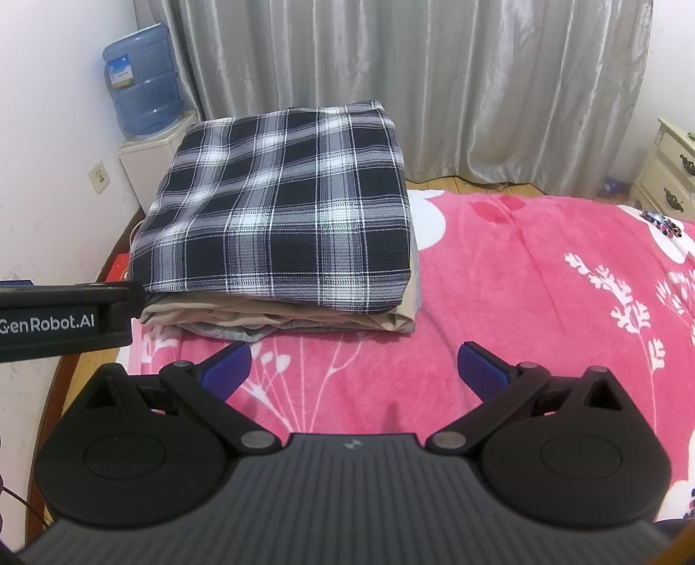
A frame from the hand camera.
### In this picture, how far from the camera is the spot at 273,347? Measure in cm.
24.0

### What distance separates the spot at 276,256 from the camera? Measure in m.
0.209

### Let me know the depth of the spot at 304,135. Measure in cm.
27.7

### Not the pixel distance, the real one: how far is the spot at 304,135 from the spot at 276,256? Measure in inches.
5.2

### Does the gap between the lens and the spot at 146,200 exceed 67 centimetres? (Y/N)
Y.

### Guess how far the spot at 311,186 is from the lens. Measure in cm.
23.4

